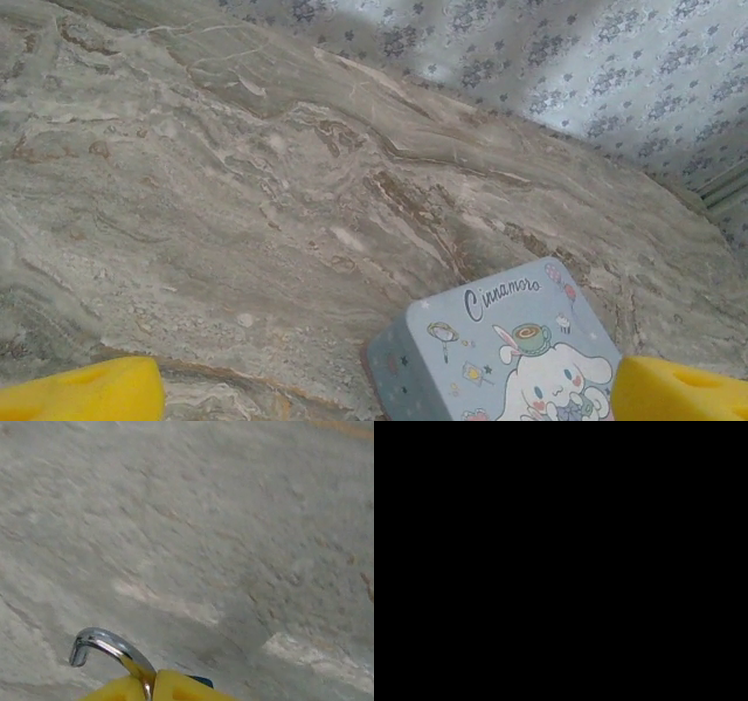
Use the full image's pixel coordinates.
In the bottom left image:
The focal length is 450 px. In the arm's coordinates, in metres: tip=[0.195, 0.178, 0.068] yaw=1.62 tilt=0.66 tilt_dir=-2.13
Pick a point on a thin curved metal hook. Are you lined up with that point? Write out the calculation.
Thin curved metal hook: pixel (109, 647)
Going straight down, the gripper lands at: (245, 626)
Offset right in the picture: about -0.011 m
Offset up in the picture: about 0.010 m, ignoring height (the point only appears below the landing spot because of the viewpoint)
Picture right, in the arm's axes = (cos(yaw), sin(yaw)) = (cos(1.62), sin(1.62)) = (-0.049, 0.999)
Picture up, in the arm's axes = (-sin(yaw), cos(yaw)) = (-0.999, -0.049)
Move = offset right * picture right + offset up * picture up = -0.011 * (-0.049, 0.999) + 0.010 * (-0.999, -0.049) = (-0.009, -0.011) m
New position = tip + move = (0.195, 0.178) + (-0.009, -0.011) = (0.186, 0.167) m
Length of the move = sqrt((-0.009)^2 + (-0.011)^2) = 0.014 m
Lined up (within 0.02 m)? 0.014 < 0.02, so yes
